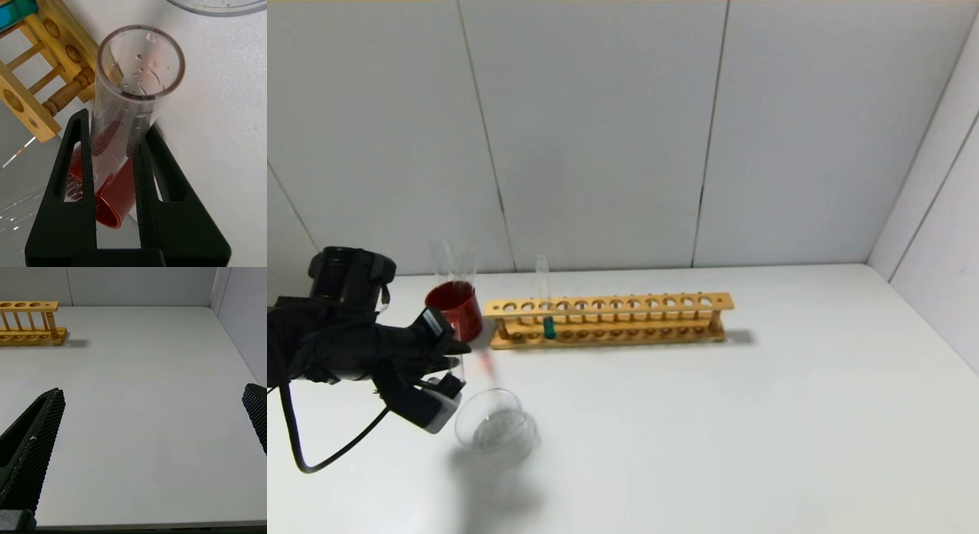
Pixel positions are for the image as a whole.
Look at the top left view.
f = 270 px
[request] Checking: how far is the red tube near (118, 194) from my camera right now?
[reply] 233 millimeters
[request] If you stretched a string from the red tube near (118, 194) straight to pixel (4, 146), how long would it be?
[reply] 236 millimeters
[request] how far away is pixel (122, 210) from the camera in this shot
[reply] 237 millimeters
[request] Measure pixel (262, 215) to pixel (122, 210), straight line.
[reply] 135 millimeters
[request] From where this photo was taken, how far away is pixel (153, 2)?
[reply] 182 millimeters
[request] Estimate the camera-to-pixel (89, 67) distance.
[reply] 244 millimeters
